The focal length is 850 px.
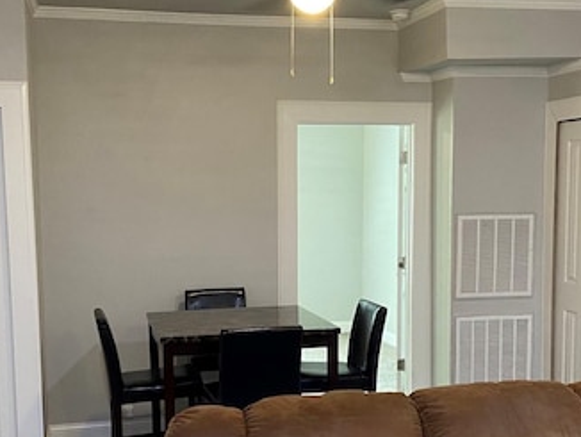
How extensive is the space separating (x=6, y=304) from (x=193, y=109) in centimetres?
171

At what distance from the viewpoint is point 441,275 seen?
18.2 feet

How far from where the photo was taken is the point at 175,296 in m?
5.34

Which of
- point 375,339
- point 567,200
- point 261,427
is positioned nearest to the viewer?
point 261,427

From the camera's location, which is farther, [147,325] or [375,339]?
[147,325]

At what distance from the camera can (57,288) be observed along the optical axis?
5.19 m

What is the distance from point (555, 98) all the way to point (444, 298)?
142 centimetres

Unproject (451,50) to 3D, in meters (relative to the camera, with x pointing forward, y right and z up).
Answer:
(4.90, 0.91, 0.94)

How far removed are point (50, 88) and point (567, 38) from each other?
3.04 metres

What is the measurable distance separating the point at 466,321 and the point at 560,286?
25.4 inches

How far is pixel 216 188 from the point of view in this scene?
17.8ft

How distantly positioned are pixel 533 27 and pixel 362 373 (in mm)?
2215

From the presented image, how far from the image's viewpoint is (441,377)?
5.53 meters

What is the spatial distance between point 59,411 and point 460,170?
9.51 ft

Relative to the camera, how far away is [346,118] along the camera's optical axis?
560 centimetres

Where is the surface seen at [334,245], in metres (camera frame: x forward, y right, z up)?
(8.58, 0.44, -0.27)

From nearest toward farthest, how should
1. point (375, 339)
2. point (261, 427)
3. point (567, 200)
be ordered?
point (261, 427) < point (375, 339) < point (567, 200)

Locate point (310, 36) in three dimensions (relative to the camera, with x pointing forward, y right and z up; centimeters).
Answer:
(553, 13, 115)

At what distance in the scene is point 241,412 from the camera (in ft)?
7.74

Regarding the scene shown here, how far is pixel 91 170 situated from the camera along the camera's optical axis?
5221 millimetres

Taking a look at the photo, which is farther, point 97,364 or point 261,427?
point 97,364

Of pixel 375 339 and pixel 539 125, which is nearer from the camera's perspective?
pixel 375 339

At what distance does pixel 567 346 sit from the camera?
210 inches
